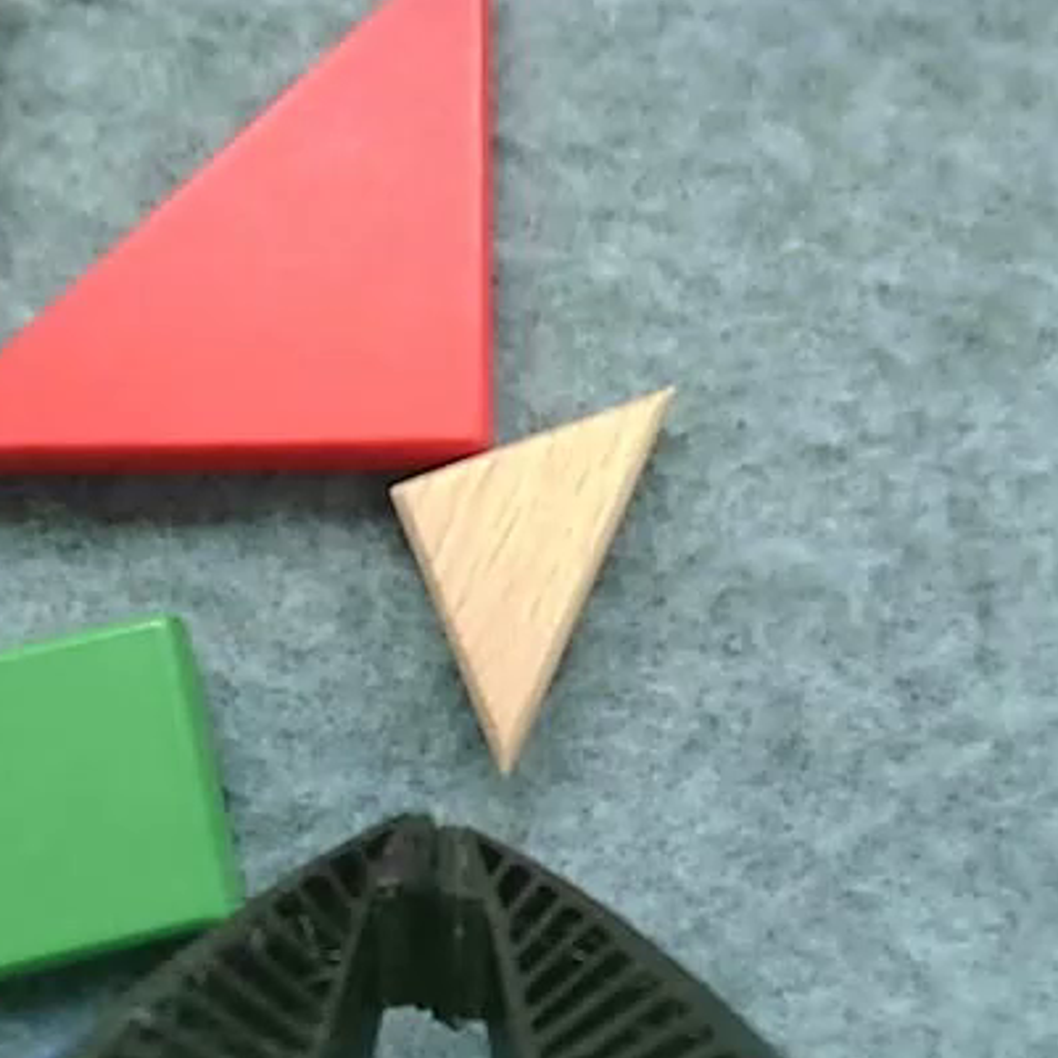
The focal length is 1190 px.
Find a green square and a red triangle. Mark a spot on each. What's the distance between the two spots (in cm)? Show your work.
Green square: at (46, 774), depth ≈ 12.8 cm
Red triangle: at (291, 317), depth ≈ 13.7 cm
Difference across the image ≈ 5.7 cm
Depth difference = 13.7 - 12.8 = 0.9 cm
Total distance = sqrt(difference across the image^2 + depth difference^2) = sqrt(5.7^2 + 0.9^2) = 5.8 cm
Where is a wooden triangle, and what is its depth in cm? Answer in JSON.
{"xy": [515, 523], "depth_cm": 13.1}
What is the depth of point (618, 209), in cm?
14.9
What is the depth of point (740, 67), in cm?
15.2
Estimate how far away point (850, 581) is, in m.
0.142
